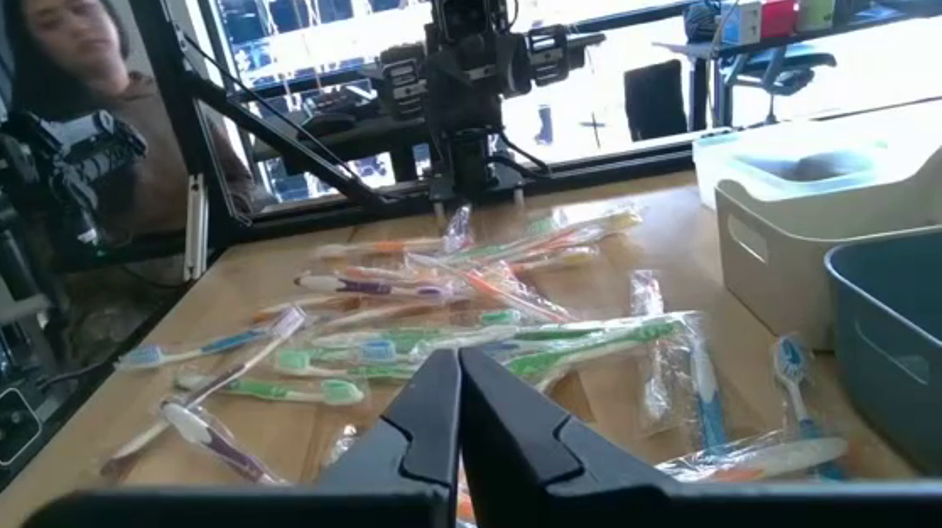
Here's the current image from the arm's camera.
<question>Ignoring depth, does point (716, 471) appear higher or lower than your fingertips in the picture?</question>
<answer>Lower</answer>
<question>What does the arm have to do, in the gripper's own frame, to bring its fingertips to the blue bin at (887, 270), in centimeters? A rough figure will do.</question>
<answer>26 cm right, 5 cm down, 19 cm forward</answer>
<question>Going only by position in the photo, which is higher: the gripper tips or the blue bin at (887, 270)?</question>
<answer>The blue bin at (887, 270)</answer>
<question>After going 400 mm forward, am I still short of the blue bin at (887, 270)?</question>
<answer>No</answer>
